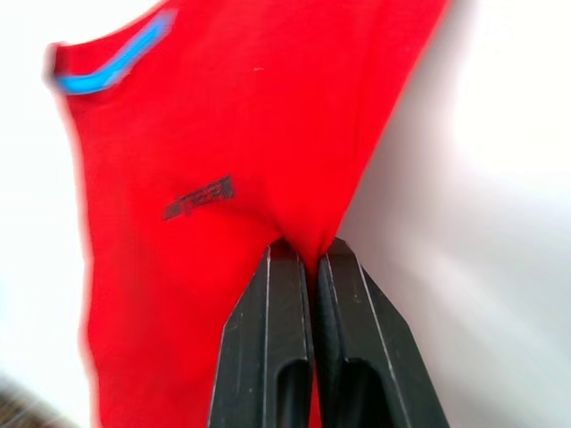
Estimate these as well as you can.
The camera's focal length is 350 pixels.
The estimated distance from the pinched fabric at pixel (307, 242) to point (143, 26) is 15.8 cm.
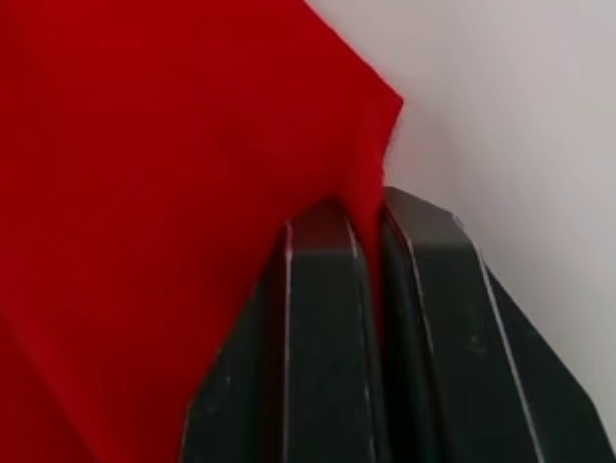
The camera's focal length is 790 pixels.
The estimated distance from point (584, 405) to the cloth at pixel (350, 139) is 4.9 cm.
